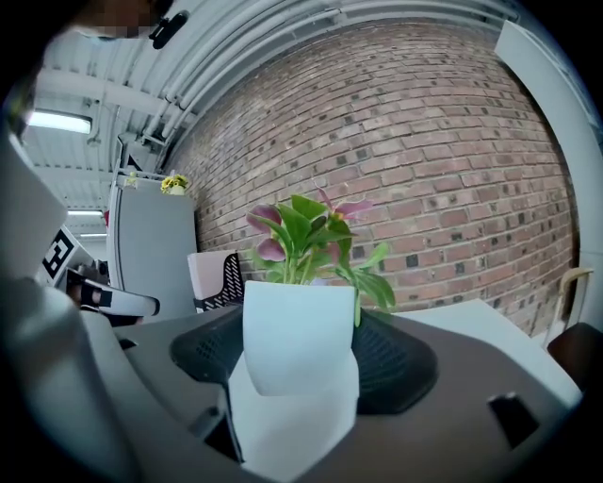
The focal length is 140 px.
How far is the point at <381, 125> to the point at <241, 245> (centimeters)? 86
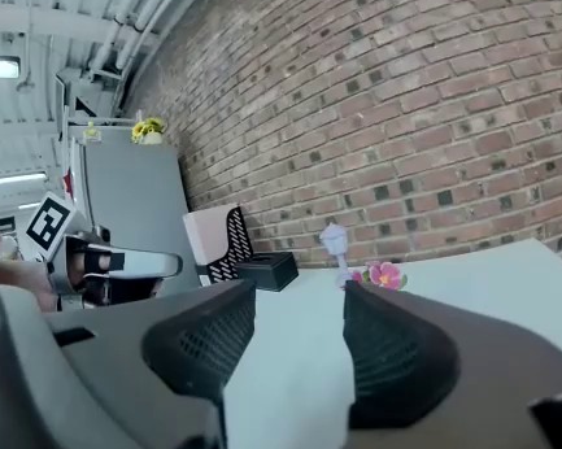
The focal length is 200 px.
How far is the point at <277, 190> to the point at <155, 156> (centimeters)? 73
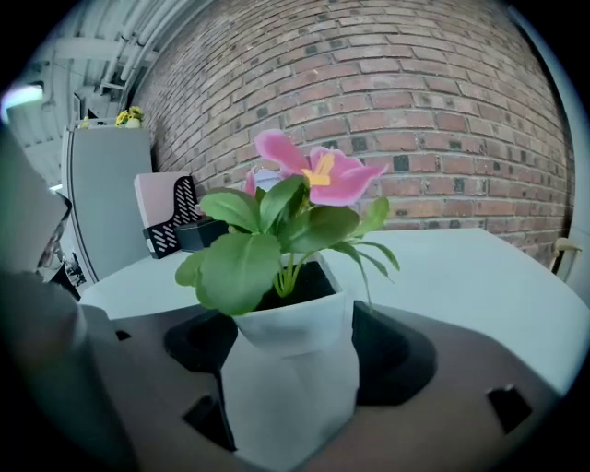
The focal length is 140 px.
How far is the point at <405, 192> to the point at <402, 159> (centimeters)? 8
